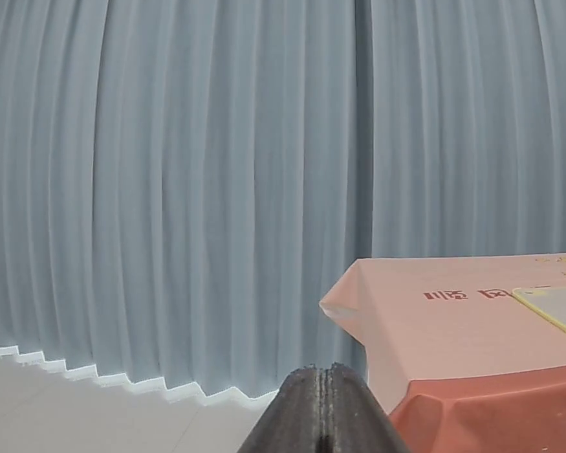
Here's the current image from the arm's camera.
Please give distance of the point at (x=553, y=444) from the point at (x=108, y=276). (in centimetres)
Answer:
Around 162.7 cm
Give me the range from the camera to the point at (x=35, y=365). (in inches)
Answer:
Around 61.3 in
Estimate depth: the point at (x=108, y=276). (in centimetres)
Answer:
Around 147.1 cm
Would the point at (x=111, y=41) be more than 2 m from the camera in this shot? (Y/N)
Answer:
N
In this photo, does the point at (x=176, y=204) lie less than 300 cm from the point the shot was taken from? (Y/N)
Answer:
Y
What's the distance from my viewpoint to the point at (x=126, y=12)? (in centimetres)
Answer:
Around 135.4 cm
